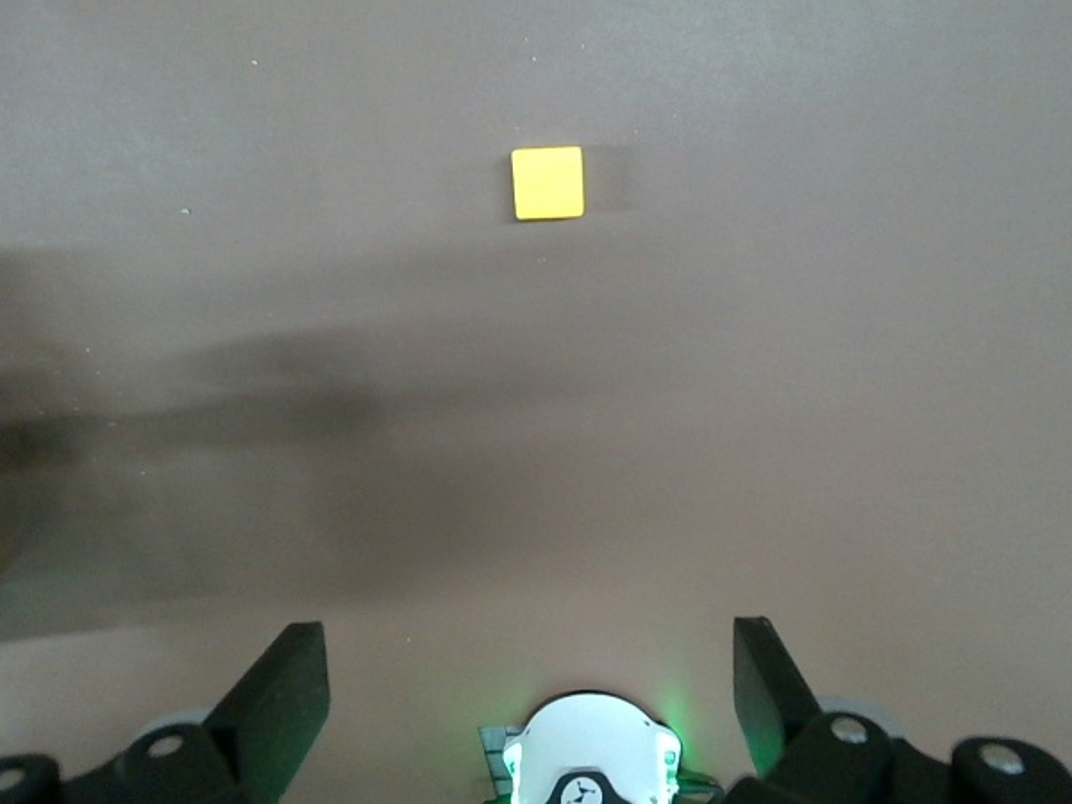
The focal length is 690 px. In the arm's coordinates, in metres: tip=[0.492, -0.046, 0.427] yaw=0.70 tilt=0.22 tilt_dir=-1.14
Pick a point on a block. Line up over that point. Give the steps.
Block: pixel (549, 170)
Spot straight below the gripper: (587, 281)
Gap right in the picture ≈ -0.024 m
Gap up in the picture ≈ 0.091 m
Picture right, in the arm's axes = (cos(yaw), sin(yaw)) = (cos(0.70), sin(0.70)) = (0.765, 0.644)
Picture up, in the arm's axes = (-sin(yaw), cos(yaw)) = (-0.644, 0.765)
Move = gap right × picture right + gap up × picture up = -0.024 × (0.765, 0.644) + 0.091 × (-0.644, 0.765) = (-0.077, 0.054) m
Target = tip + move = (0.492, -0.046) + (-0.077, 0.054) = (0.415, 0.008) m
Length of the move = √((-0.077)² + 0.054²) = 0.094 m
Lined up already (within 0.02 m)? 0.094 ≥ 0.02, so no
